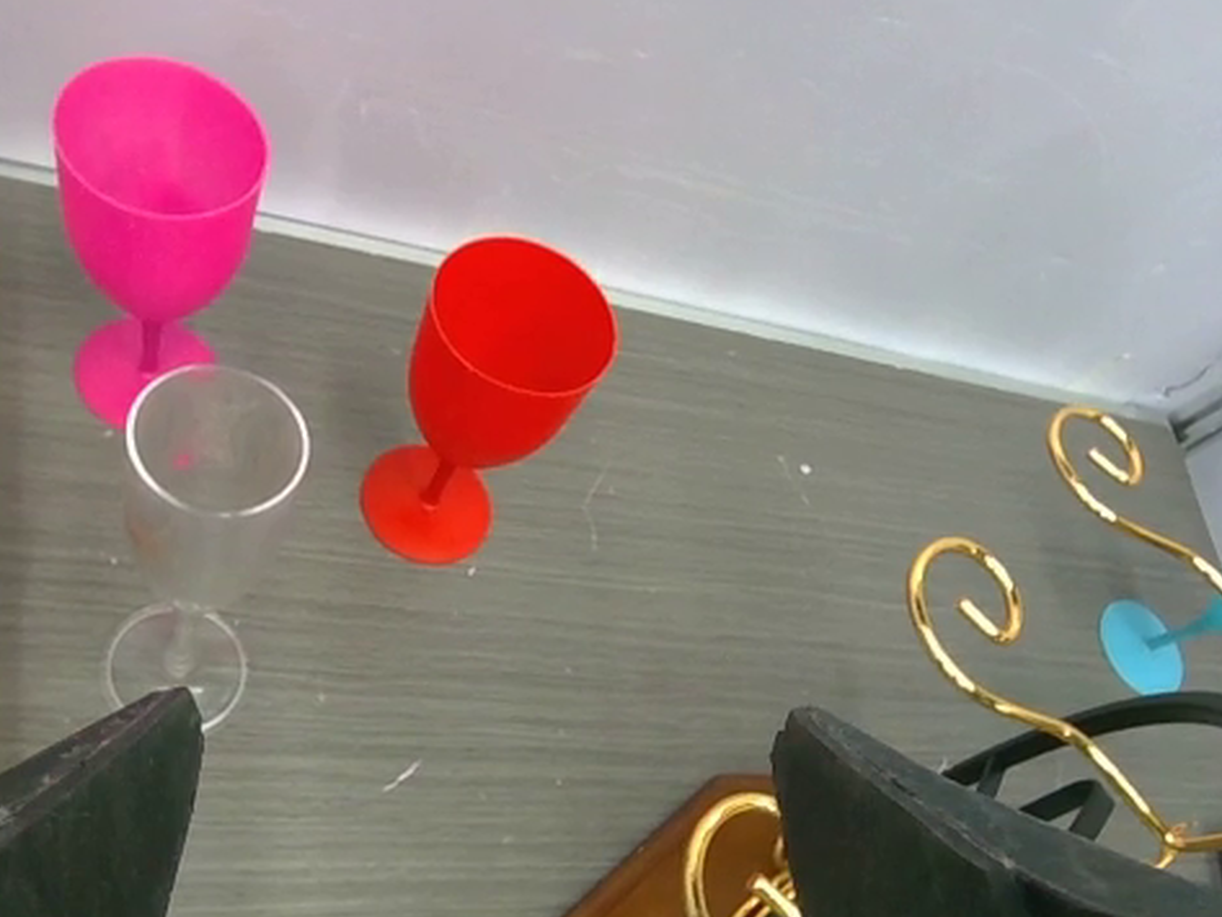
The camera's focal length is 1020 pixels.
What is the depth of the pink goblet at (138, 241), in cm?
41.8
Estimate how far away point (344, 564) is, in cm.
53.6
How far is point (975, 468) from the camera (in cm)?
74.0
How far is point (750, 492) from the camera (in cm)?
65.5
